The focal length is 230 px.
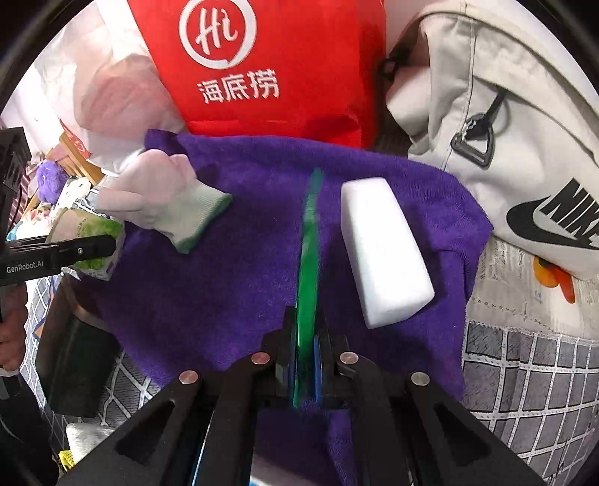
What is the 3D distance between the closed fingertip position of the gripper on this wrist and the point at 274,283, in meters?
0.04

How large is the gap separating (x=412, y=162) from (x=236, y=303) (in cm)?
16.9

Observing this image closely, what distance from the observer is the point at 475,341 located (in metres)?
0.12

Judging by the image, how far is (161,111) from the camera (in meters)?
0.22

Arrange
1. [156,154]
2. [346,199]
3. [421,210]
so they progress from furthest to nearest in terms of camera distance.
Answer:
[156,154] > [421,210] > [346,199]

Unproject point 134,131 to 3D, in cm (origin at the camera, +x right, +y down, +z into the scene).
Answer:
(-22.5, -16.2, 21.0)

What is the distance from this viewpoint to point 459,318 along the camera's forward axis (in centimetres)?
10.5

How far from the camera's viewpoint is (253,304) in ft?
0.51

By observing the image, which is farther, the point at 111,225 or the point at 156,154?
the point at 156,154

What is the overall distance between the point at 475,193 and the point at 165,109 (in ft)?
1.19

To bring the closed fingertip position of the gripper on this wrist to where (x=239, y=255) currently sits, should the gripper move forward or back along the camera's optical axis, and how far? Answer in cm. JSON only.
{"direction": "forward", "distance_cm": 4.7}

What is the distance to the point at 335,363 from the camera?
76mm

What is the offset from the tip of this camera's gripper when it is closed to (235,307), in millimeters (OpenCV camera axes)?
(-50, 1, 27)

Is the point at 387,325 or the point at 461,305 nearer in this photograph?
the point at 461,305

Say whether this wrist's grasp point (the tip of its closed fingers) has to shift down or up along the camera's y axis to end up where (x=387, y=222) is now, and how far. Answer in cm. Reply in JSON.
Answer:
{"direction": "up", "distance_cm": 5.3}

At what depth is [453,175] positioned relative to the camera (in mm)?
139

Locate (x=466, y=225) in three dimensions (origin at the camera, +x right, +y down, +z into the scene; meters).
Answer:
(0.107, -0.019, 0.124)

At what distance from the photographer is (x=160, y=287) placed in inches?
6.75

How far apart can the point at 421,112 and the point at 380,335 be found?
17.0 cm

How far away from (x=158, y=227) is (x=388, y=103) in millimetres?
238

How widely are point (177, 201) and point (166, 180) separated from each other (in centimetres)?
2.4

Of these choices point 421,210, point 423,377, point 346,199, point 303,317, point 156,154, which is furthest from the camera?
point 156,154

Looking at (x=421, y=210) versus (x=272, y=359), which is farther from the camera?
(x=421, y=210)

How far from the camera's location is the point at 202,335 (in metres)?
0.15

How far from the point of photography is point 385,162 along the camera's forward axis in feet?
0.53

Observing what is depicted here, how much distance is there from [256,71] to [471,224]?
20.0 cm

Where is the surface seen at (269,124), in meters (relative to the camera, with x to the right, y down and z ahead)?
(-0.033, -0.122, 0.190)
